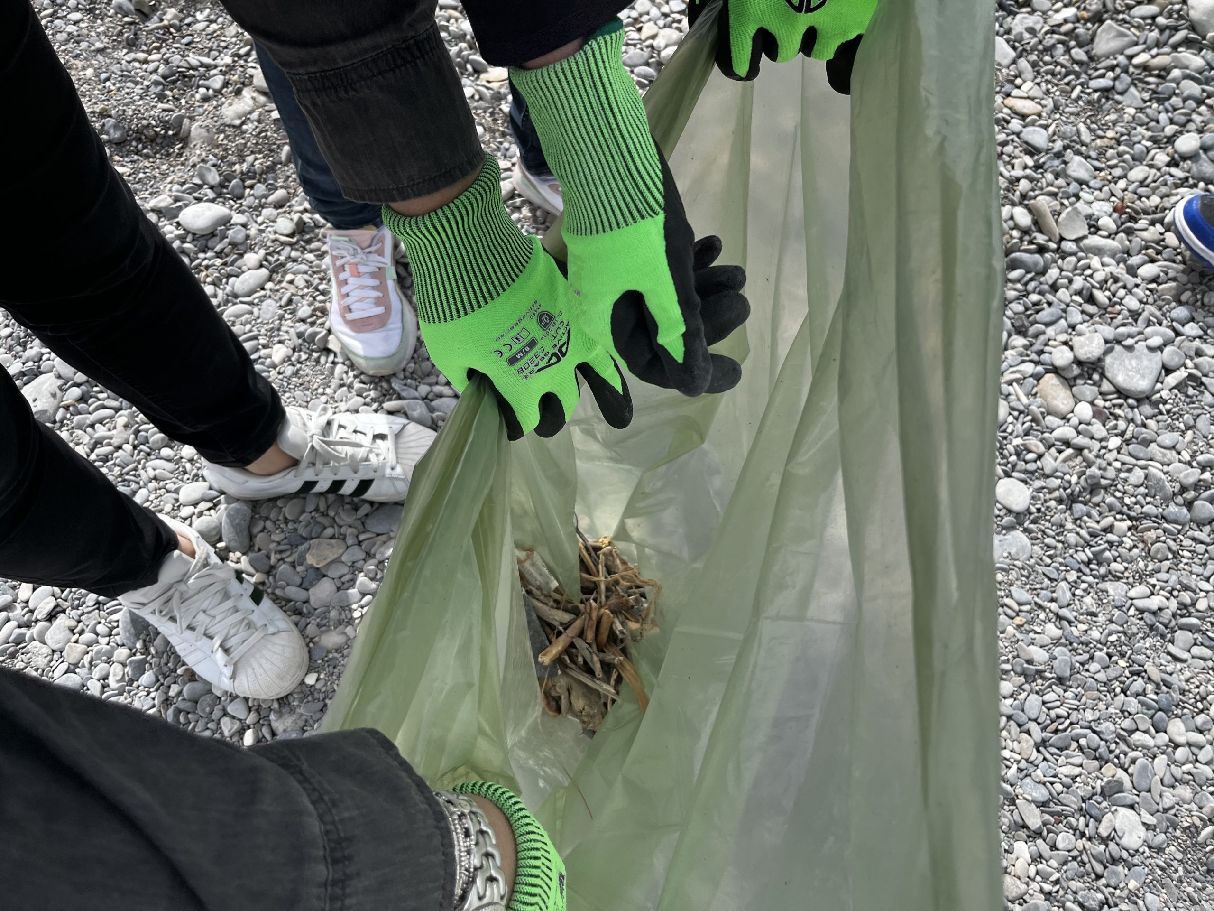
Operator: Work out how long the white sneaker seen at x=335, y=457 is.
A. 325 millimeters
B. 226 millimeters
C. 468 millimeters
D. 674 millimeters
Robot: B.
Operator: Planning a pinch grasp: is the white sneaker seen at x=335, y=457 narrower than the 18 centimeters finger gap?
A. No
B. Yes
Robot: B.
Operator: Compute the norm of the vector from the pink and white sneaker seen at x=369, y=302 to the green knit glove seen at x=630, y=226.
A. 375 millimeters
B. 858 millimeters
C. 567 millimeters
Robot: C.
